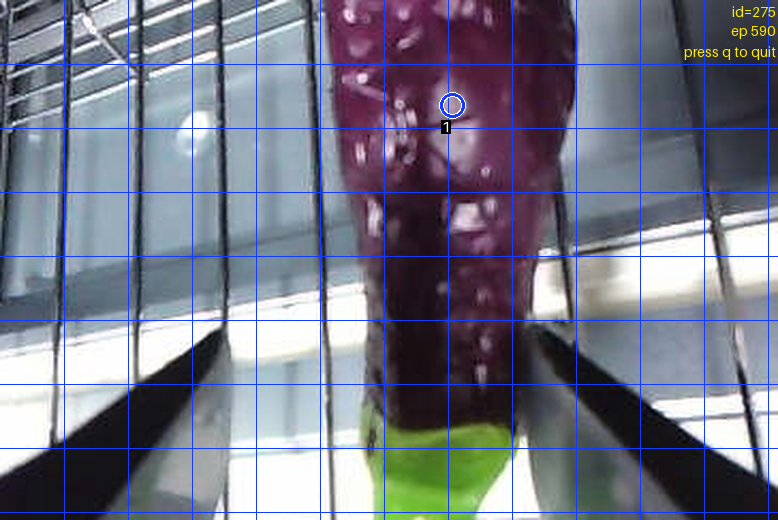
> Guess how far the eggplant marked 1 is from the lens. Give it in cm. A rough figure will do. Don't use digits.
eleven centimetres
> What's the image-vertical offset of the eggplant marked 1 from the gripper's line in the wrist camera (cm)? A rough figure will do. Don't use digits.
up four centimetres
